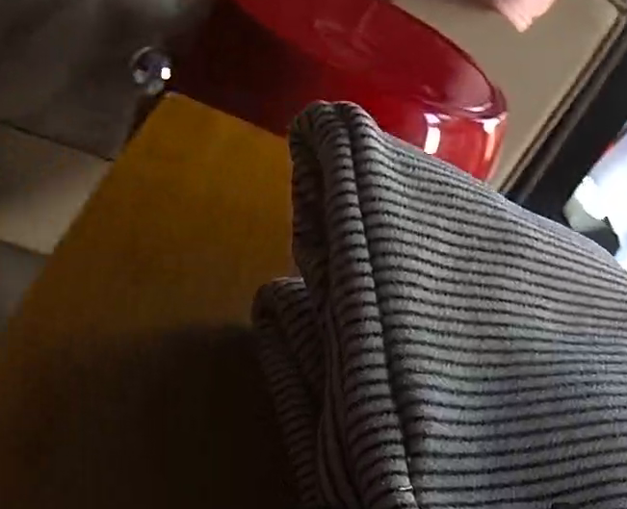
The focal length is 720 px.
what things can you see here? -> striped folded fabric, a shiny red object, a yellow-brown surface
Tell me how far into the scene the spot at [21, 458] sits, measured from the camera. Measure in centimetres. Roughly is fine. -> 17 cm
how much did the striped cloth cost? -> i can't tell its price from a photo.
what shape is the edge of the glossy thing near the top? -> curved and rounded
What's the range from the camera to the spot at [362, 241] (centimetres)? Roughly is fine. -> 15 cm
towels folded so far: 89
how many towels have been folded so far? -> 89 towels
